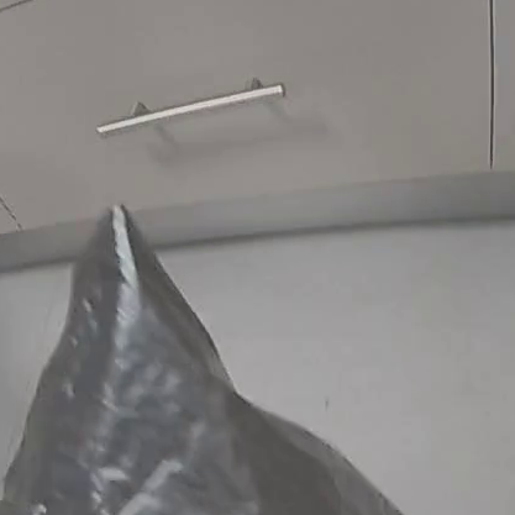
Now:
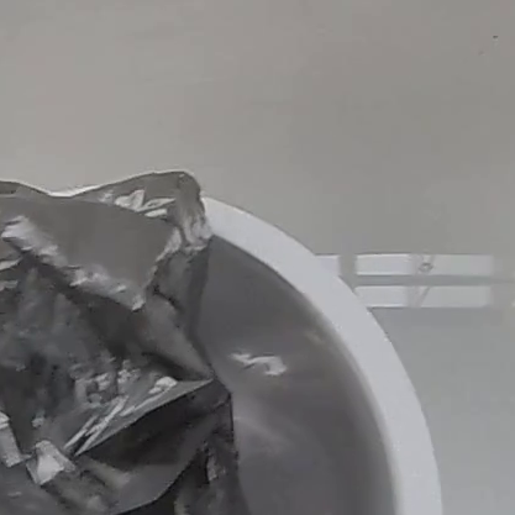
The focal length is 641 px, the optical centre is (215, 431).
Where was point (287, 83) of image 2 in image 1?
[459, 481]
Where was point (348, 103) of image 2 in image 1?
out of view
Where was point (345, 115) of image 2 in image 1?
out of view
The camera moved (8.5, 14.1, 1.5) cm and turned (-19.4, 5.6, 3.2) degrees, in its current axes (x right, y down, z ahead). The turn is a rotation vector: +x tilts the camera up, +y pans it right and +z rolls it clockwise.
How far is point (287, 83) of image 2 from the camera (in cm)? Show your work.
Match in image 1: (459, 481)
Lens distortion: too large to triangulate
Depth ≈ 47.5 cm
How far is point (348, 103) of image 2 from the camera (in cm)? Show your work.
Match in image 1: out of view, so can't triangulate
Depth ≈ 46.1 cm
